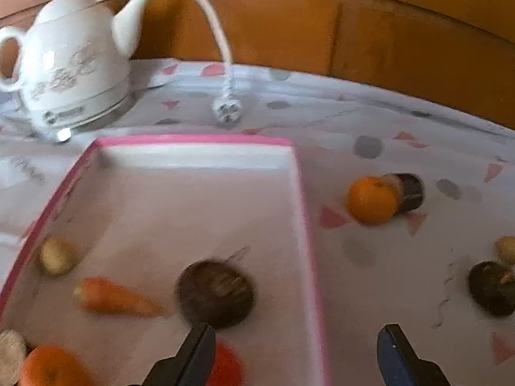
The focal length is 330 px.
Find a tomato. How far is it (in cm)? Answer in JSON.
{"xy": [224, 369], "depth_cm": 14.4}
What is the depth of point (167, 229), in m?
0.228
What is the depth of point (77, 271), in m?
0.190
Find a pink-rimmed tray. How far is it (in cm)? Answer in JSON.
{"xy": [303, 243], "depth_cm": 20.6}
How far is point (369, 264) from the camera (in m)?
0.235
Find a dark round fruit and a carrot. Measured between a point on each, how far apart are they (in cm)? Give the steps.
Dark round fruit: at (215, 294), depth ≈ 17.0 cm
Carrot: at (115, 297), depth ≈ 16.8 cm
Difference across the image ≈ 6.1 cm
Depth difference = 17.0 - 16.8 = 0.2 cm
Total distance = √(difference across the image² + depth difference²) = √(6.1² + 0.2²) = 6.1 cm
